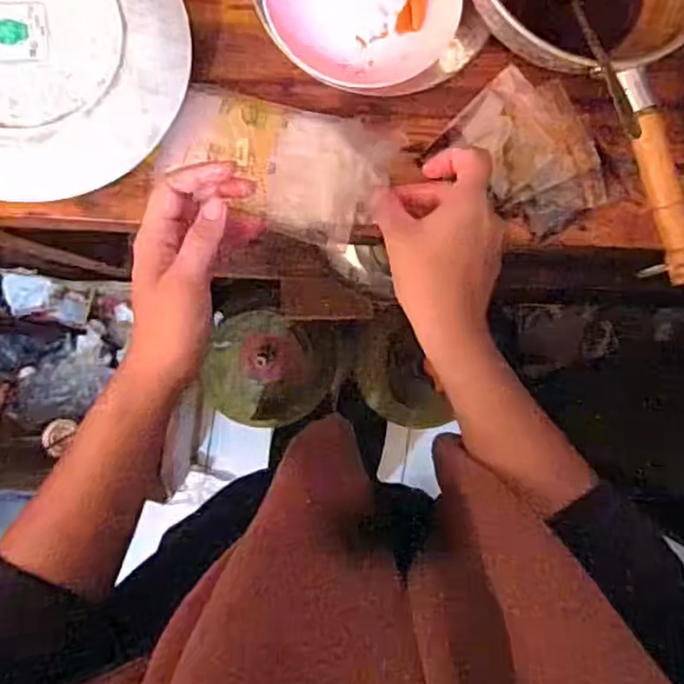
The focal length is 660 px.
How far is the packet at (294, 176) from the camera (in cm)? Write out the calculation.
Opposite edges: (170, 127), (374, 195)
Real size ≈ 15.2 cm
Apparent size = sqrt((374 - 170)^2 + (195 - 127)^2) = 215 px
Depth = focal length * real size / apparent size = 660 * 15.2 / 215 = 46.7 cm
